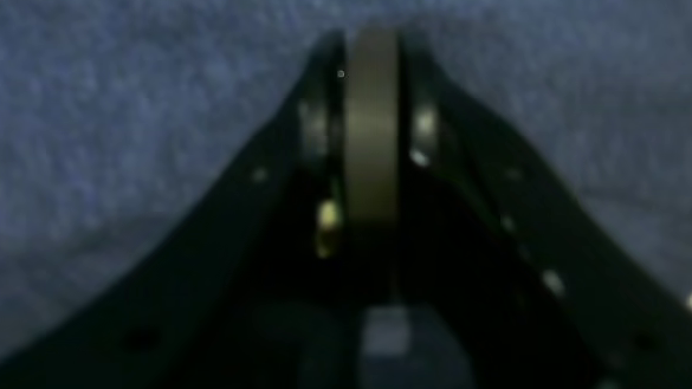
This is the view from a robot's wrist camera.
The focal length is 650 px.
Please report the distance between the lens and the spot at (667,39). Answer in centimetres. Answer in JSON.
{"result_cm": 11.9}
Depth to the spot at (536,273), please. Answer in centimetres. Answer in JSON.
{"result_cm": 6.7}
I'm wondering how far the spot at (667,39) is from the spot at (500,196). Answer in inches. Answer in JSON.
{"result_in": 2.7}
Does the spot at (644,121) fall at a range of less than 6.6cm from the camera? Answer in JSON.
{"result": false}
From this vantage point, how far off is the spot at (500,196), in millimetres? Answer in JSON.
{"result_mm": 78}
